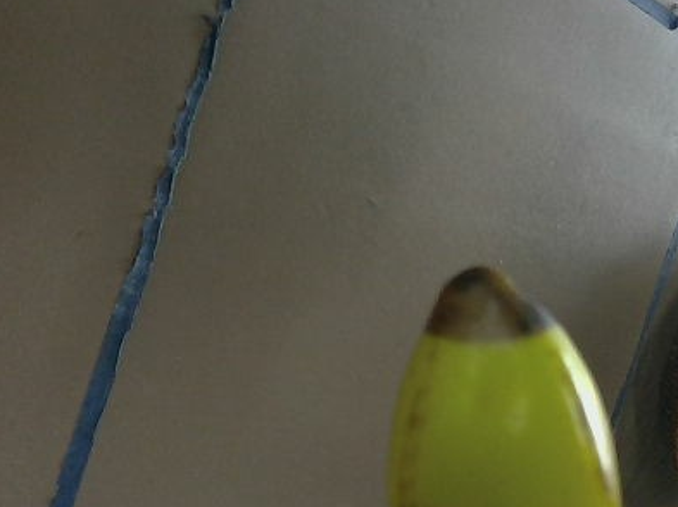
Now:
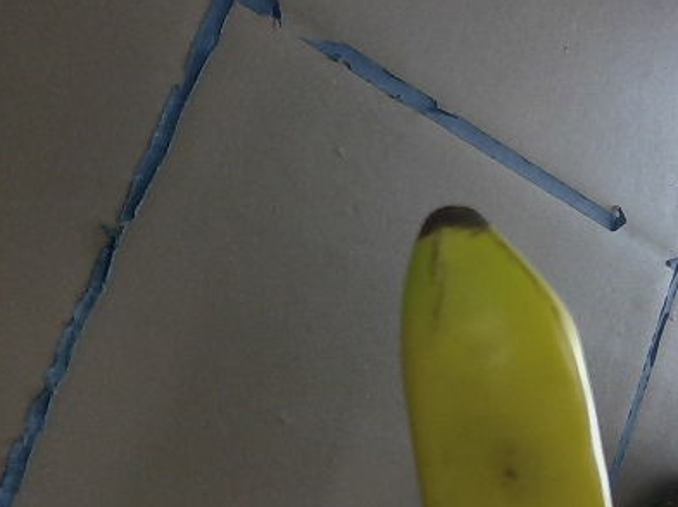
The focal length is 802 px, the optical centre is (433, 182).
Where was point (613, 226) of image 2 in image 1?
[672, 25]
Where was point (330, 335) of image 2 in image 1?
[412, 125]
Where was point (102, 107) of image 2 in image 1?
out of view
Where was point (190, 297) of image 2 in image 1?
[286, 86]
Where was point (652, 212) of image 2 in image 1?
out of view
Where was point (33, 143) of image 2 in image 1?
out of view
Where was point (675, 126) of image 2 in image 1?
out of view
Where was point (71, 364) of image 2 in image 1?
[187, 146]
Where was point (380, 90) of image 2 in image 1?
out of view
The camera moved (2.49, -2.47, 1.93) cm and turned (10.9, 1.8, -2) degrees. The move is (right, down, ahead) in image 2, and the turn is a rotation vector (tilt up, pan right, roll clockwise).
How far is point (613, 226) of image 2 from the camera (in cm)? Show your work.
Match in image 1: (672, 25)
Lens distortion: small
With the camera's turn undone = (672, 25) rotated by (-10.9, -1.8, 2) degrees = (643, 188)
Parallax in y = 188 - 226 = -38 px
Pixels from centre = 188 - 182 = 6 px
Depth = (focal length * move down - pixels from centre * move ahead) / parallax = (802 * (-2.47) - 6 * 1.93) / (-38) = (-1980.94 - 11.58) / (-38) = -1992.52 / (-38) = 52.4 cm
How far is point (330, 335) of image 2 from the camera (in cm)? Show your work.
Match in image 1: (412, 125)
Lens distortion: small
With the camera's turn undone = (412, 125) rotated by (-10.9, -1.8, 2) degrees = (386, 277)
Parallax in y = 277 - 335 = -58 px
Pixels from centre = 277 - 182 = 95 px
Depth = (focal length * move down - pixels from centre * move ahead) / parallax = (802 * (-2.47) - 95 * 1.93) / (-58) = (-1980.94 - 183.35) / (-58) = -2164.29 / (-58) = 37.3 cm
